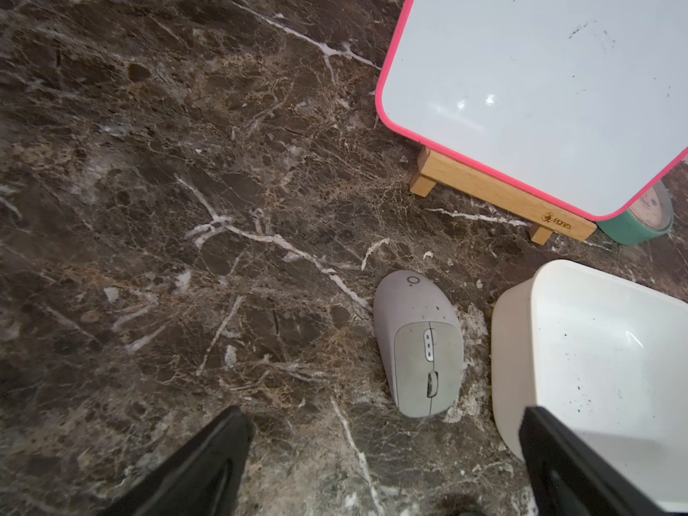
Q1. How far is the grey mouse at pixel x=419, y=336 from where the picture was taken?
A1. The depth is 21.1 cm.

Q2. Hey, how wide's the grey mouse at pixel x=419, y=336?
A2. Close to 6.3 cm.

